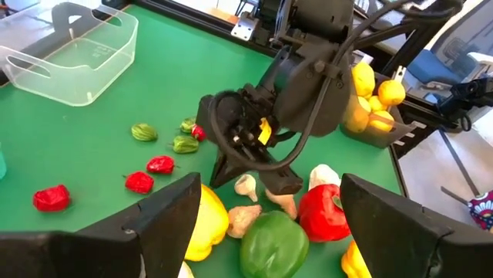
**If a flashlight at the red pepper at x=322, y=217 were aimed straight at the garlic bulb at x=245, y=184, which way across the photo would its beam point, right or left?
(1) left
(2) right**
1

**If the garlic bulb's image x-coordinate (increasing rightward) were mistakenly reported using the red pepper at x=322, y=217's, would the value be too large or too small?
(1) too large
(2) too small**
1

